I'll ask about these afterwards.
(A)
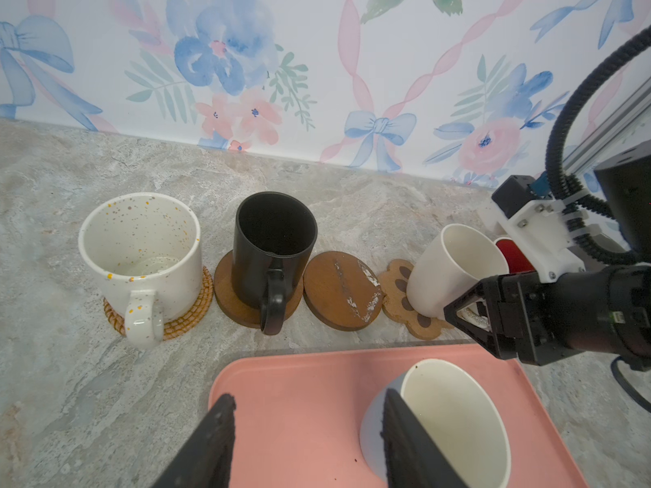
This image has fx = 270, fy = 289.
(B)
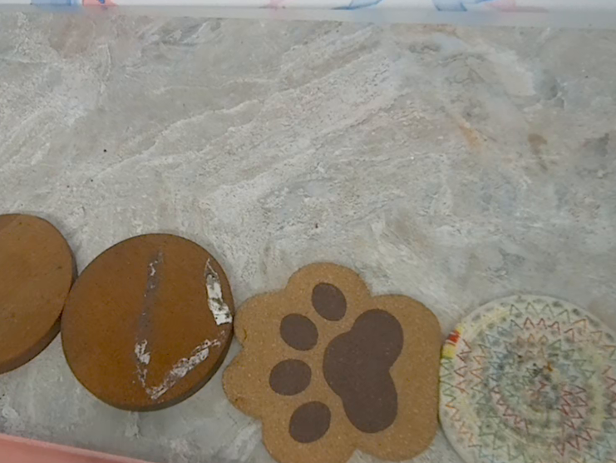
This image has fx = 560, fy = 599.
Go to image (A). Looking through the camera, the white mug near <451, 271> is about 31 centimeters away.
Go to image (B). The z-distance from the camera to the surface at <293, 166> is 41 centimeters.
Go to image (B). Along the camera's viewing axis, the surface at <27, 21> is 50 centimeters out.
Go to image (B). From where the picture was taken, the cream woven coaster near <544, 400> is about 32 centimeters away.
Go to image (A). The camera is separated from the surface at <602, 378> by 41 centimeters.
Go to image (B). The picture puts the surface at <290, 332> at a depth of 34 centimeters.
